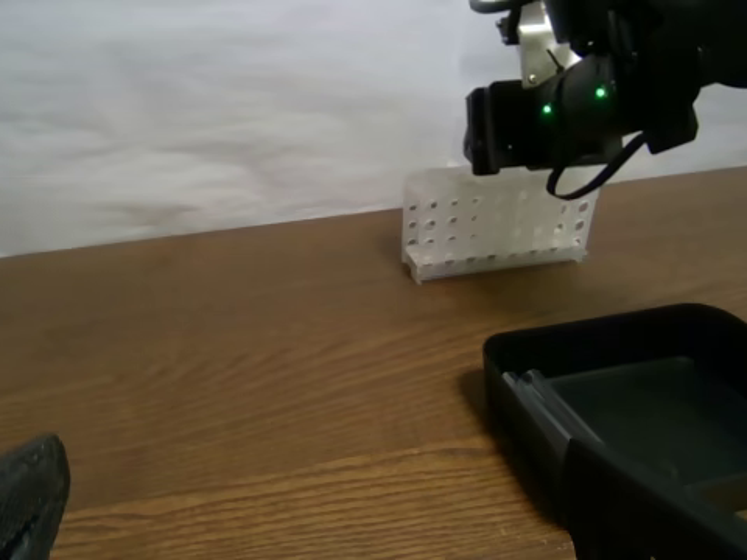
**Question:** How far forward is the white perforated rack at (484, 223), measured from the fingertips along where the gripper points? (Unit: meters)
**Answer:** 0.384 meters

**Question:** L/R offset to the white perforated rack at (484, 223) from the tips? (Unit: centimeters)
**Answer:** right by 15.3 centimeters

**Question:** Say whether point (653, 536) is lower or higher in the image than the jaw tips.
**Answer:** lower

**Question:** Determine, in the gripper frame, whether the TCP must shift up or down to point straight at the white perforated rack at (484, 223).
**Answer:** down

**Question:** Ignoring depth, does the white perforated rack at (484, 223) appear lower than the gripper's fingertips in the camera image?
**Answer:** no

